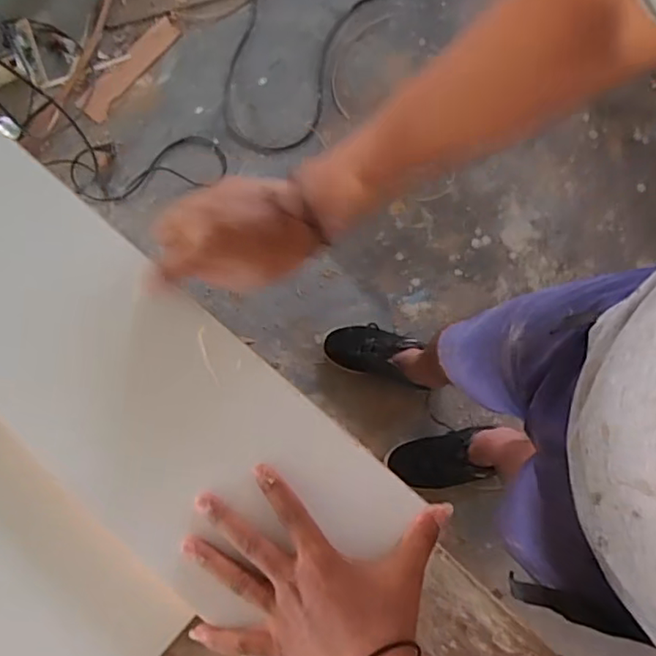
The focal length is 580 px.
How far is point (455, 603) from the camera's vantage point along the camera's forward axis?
44.1cm

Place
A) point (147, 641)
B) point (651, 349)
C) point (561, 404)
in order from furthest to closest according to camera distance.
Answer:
1. point (561, 404)
2. point (147, 641)
3. point (651, 349)

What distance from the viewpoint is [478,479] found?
1.187 m

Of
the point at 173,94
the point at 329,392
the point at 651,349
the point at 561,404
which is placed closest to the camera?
the point at 651,349

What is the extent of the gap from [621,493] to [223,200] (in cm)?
31.9

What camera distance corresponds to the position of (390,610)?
1.178 feet

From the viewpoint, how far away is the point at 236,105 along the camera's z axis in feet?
4.351

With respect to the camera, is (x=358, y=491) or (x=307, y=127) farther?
(x=307, y=127)

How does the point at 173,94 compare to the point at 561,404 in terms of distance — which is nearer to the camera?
the point at 561,404

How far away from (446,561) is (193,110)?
127.0cm

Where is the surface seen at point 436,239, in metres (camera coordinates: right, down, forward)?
(0.250, -0.205, 1.348)

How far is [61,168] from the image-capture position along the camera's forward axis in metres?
1.365

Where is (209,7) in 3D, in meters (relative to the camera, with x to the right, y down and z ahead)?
(-0.304, -0.817, 1.473)

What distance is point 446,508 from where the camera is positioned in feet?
1.369

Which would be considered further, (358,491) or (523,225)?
(523,225)

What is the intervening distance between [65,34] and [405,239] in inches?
39.98

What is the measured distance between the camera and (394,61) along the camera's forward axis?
1.471 meters

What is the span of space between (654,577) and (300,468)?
23.3cm

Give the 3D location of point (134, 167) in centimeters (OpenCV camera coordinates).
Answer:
(-46.4, -38.5, 137.9)

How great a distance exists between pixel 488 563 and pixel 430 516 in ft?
3.011

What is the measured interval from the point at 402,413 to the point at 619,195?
723 mm

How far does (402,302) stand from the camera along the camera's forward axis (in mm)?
1314

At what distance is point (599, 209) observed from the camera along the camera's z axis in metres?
1.364
